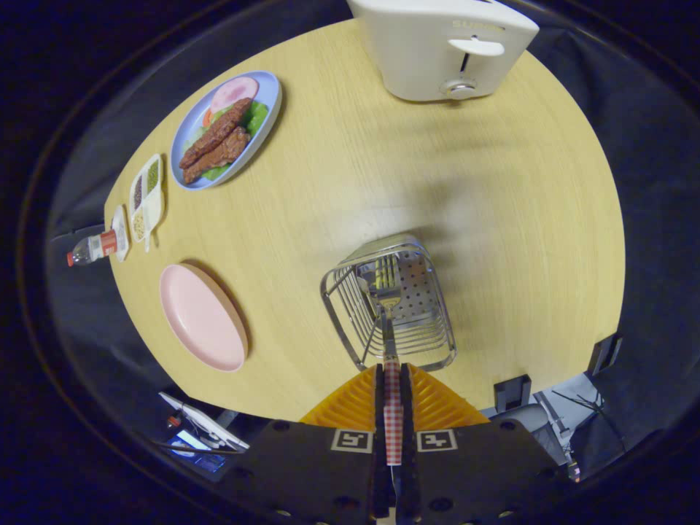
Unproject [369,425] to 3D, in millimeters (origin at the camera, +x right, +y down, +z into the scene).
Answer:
(3, 72, 69)

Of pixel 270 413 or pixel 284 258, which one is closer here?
pixel 284 258

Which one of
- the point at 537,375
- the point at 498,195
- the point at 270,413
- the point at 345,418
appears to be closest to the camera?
the point at 345,418

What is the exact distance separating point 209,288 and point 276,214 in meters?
0.146

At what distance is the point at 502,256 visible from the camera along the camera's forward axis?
0.205 meters

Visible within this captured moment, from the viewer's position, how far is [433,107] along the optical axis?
0.592ft

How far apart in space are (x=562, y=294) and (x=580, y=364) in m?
0.187

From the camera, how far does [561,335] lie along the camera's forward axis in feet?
0.665

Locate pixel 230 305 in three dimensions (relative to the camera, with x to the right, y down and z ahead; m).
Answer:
(-0.167, 0.065, 0.286)

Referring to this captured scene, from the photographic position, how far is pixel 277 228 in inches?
10.27

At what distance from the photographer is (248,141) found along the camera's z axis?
0.214 m

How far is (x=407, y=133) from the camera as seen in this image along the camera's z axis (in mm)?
197

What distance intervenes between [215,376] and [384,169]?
21.06 inches

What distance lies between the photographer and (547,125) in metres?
0.145

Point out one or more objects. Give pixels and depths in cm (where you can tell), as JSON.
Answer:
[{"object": "pink plate", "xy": [203, 317], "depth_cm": 33.0}, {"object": "wooden table", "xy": [520, 219], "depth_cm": 19.0}, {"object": "small divided condiment tray", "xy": [146, 194]}, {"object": "fork", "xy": [389, 295]}, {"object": "little bottle", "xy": [92, 248]}, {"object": "wire cutlery holder", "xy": [426, 342]}]

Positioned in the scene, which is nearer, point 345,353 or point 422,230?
point 422,230

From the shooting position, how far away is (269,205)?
25.6 cm

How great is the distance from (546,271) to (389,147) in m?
0.231
